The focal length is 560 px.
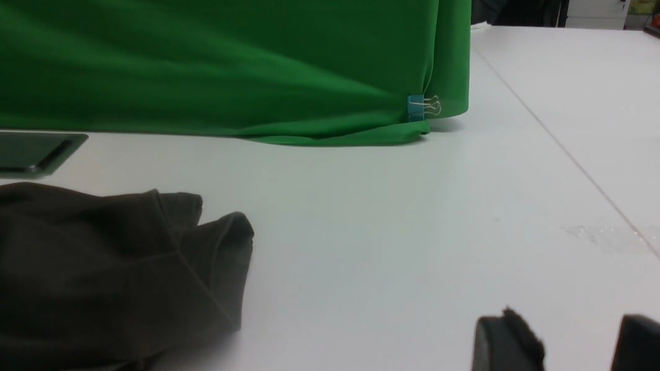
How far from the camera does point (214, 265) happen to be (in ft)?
1.227

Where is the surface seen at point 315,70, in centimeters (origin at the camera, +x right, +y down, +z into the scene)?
(-1.6, -13.0, 64.4)

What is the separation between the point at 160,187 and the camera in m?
0.534

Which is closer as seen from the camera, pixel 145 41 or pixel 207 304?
pixel 207 304

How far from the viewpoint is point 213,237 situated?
1.308ft

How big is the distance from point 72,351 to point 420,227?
0.287 m

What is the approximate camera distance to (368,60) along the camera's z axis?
2.085ft

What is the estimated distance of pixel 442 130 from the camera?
68.1 cm

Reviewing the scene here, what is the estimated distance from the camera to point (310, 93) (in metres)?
0.649

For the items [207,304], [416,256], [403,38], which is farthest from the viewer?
[403,38]

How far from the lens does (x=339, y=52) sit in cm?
63.3

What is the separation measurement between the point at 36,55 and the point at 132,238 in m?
0.339

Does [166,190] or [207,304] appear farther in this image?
[166,190]

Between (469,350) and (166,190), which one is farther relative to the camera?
(166,190)

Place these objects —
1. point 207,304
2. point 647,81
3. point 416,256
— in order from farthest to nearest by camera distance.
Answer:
point 647,81 > point 416,256 > point 207,304

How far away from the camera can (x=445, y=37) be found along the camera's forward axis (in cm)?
62.6

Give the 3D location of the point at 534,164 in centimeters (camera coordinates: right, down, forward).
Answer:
(21.8, -2.2, 59.6)

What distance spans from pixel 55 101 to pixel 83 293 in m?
0.398

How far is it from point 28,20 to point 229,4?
211mm

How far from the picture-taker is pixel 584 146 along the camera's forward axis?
64.3 centimetres

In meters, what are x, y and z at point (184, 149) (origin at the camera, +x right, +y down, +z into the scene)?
(-0.157, -0.038, 0.611)

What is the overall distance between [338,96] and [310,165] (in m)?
0.108

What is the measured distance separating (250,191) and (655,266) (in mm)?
349
